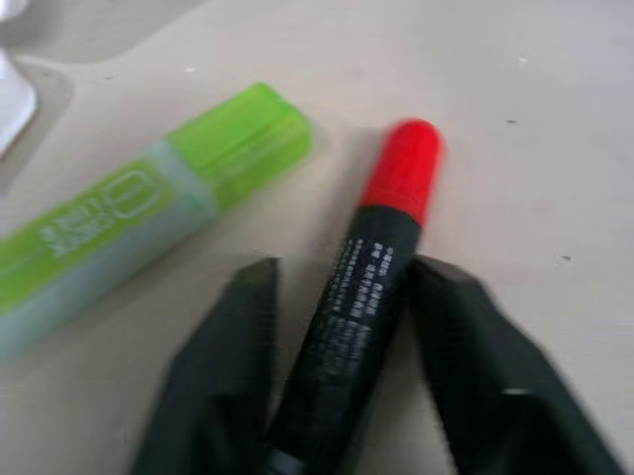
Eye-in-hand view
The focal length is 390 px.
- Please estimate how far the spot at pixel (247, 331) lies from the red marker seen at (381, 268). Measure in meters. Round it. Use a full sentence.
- The distance separating the spot at pixel (247, 331) and the red marker seen at (381, 268) is roughly 0.04 m.
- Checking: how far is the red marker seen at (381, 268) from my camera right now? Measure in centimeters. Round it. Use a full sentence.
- Relative to the camera, the red marker seen at (381, 268) sits at a depth of 9 cm.
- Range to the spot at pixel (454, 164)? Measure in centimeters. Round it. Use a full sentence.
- The estimated depth of the spot at pixel (454, 164) from the camera is 12 cm.
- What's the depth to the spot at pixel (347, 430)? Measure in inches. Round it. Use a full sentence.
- Along the camera's viewing axis, the spot at pixel (347, 430) is 3 in out.
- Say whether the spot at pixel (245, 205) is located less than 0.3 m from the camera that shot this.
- Yes
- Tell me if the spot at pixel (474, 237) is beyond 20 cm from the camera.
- No
